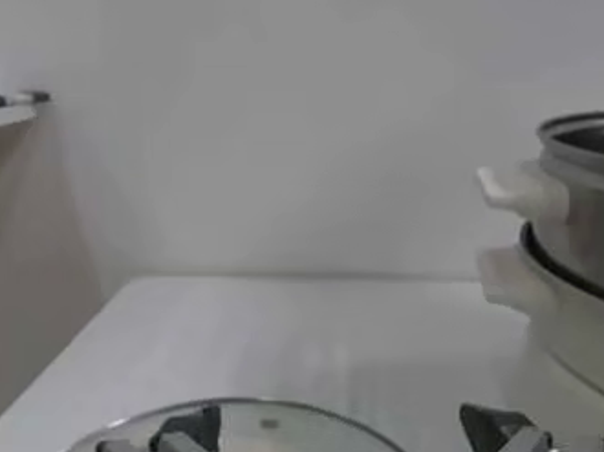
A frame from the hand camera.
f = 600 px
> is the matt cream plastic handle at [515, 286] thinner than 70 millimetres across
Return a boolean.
True
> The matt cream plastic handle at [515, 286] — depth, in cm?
36.4 centimetres.
